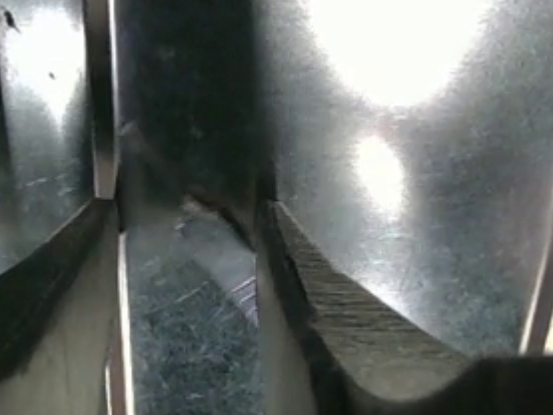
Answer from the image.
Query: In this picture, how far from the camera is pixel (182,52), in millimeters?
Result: In camera coordinates, pixel (182,52) has a depth of 131 mm.
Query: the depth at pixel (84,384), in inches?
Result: Looking through the camera, pixel (84,384) is about 4.2 in away.
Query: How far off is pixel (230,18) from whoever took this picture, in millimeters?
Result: Measured from the camera, pixel (230,18) is 129 mm away.
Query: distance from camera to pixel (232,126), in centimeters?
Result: Looking through the camera, pixel (232,126) is about 14.0 cm away.
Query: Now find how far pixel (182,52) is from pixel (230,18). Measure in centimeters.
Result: In the real scene, pixel (230,18) and pixel (182,52) are separated by 1.0 cm, point to point.
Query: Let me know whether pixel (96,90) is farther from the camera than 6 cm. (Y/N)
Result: Y.
